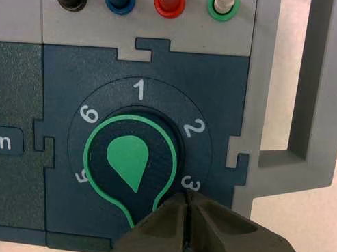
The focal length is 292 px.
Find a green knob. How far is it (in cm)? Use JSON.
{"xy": [128, 157], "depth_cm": 12.7}
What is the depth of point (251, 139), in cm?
14.3
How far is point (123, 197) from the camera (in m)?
0.132
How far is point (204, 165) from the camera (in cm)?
14.7
